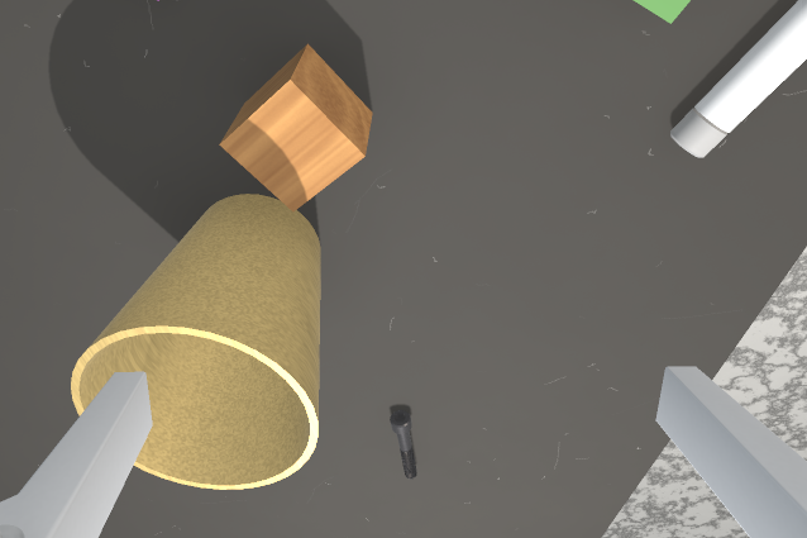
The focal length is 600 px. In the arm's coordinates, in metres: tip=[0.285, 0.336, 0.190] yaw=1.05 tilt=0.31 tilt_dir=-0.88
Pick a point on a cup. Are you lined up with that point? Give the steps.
Cup: pixel (213, 385)
Where the gripper would land: (416, 59)
Error right in the picture ≈ -0.084 m
Error up in the picture ≈ -0.133 m
Picture right, in the arm's axes = (cos(yaw), sin(yaw)) = (cos(1.05), sin(1.05)) = (0.498, 0.867)
Picture up, in the arm's axes = (-sin(yaw), cos(yaw)) = (-0.867, 0.498)
Move = error right × picture right + error up × picture up = -0.084 × (0.498, 0.867) + (-0.133) × (-0.867, 0.498) = (0.073, -0.139) m
Goal = tip + move = (0.285, 0.336) + (0.073, -0.139) = (0.358, 0.197) m
Distance to move = √(0.073² + (-0.139)²) = 0.157 m
Lined up (within 0.02 m)? 0.157 ≥ 0.02, so no
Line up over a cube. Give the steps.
Cube: pixel (300, 129)
Where the gripper would land: (416, 59)
Error right in the picture ≈ -0.041 m
Error up in the picture ≈ -0.014 m
Picture right, in the arm's axes = (cos(yaw), sin(yaw)) = (cos(1.05), sin(1.05)) = (0.498, 0.867)
Picture up, in the arm's axes = (-sin(yaw), cos(yaw)) = (-0.867, 0.498)
Move = error right × picture right + error up × picture up = -0.041 × (0.498, 0.867) + (-0.014) × (-0.867, 0.498) = (-0.008, -0.043) m
Goal = tip + move = (0.285, 0.336) + (-0.008, -0.043) = (0.277, 0.293) m
Distance to move = √((-0.008)² + (-0.043)²) = 0.044 m
Already lined up (within 0.02 m)? 0.044 ≥ 0.02, so no
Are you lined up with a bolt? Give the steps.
Bolt: pixel (404, 441)
Where the gripper would land: (416, 59)
Error right in the picture ≈ 0.006 m
Error up in the picture ≈ -0.229 m
Picture right, in the arm's axes = (cos(yaw), sin(yaw)) = (cos(1.05), sin(1.05)) = (0.498, 0.867)
Picture up, in the arm's axes = (-sin(yaw), cos(yaw)) = (-0.867, 0.498)
Move = error right × picture right + error up × picture up = 0.006 × (0.498, 0.867) + (-0.229) × (-0.867, 0.498) = (0.202, -0.109) m
Goal = tip + move = (0.285, 0.336) + (0.202, -0.109) = (0.487, 0.227) m
Distance to move = √(0.202² + (-0.109)²) = 0.230 m
Lined up (within 0.02 m)? 0.230 ≥ 0.02, so no
